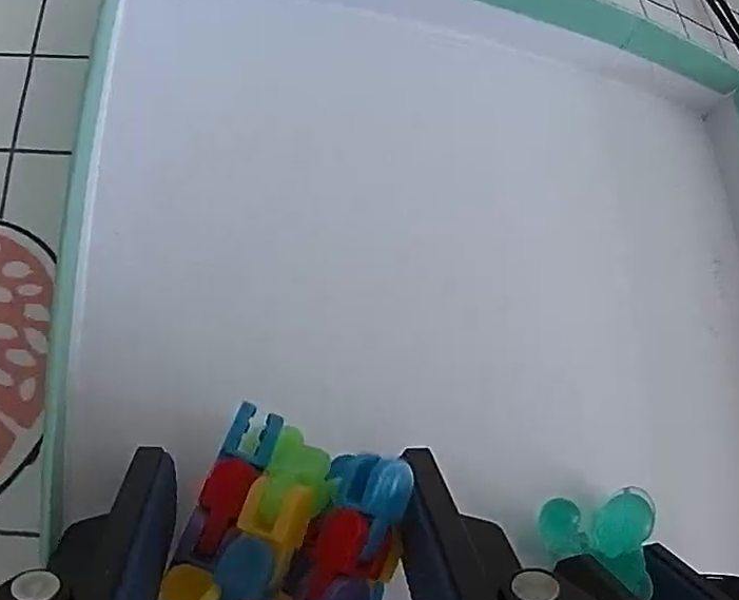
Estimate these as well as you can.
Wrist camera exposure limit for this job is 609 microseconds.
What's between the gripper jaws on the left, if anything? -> A cluster of multicolored plastic pieces is between those jaws.
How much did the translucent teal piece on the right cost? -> Can't tell, a photo doesn't show what it cost.
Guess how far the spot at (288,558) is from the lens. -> 0.104 m.
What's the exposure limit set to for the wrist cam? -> 609 microseconds
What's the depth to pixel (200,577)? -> 0.104 m.
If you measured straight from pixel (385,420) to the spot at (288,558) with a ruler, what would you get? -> 0.056 m.
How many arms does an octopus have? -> An octopus has eight arms.
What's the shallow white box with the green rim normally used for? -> It's normally used to hold or contain loose items.
